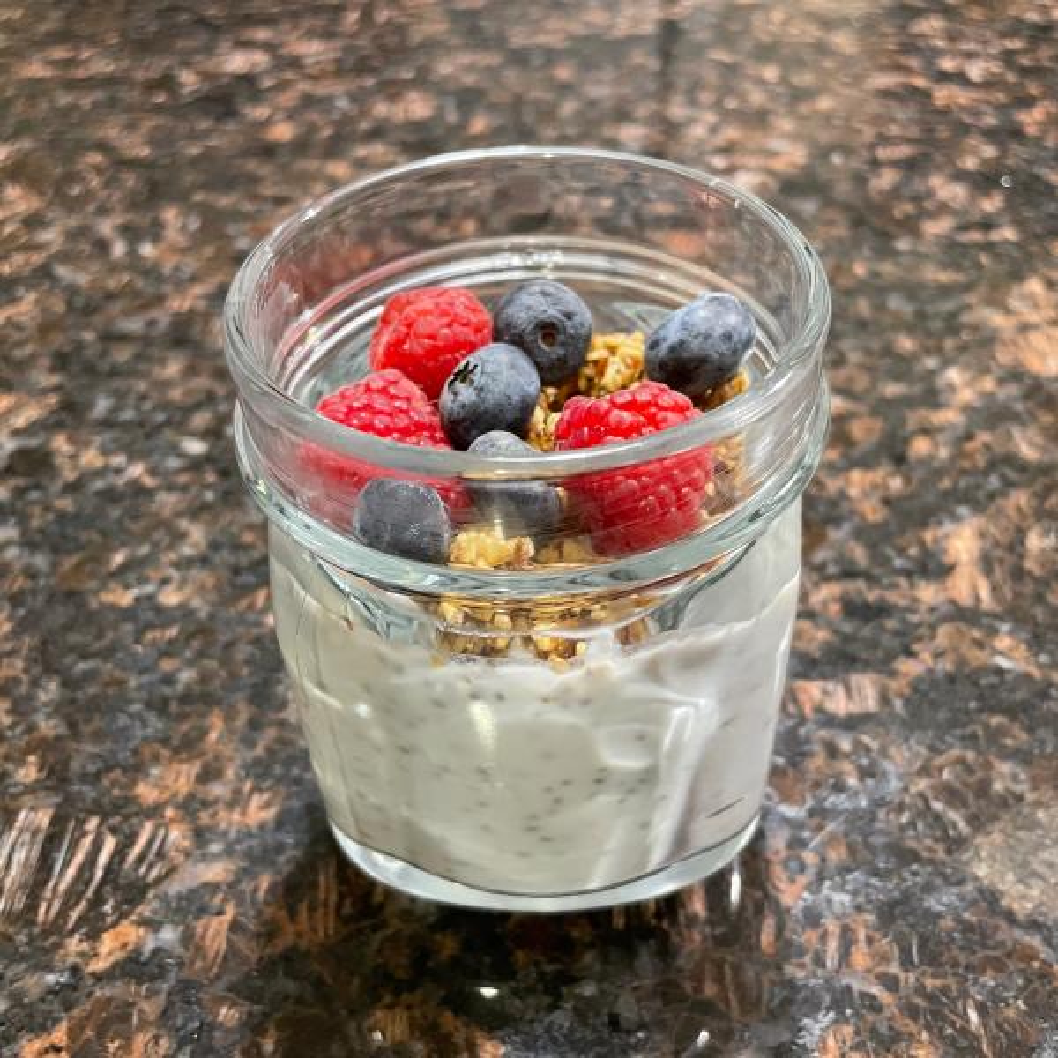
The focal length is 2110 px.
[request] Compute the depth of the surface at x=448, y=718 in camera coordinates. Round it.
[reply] Approximately 29 centimeters.
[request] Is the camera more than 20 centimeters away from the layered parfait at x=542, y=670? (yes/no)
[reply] Yes
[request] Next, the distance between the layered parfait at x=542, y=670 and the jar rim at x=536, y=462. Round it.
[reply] The distance is about 3 centimeters.
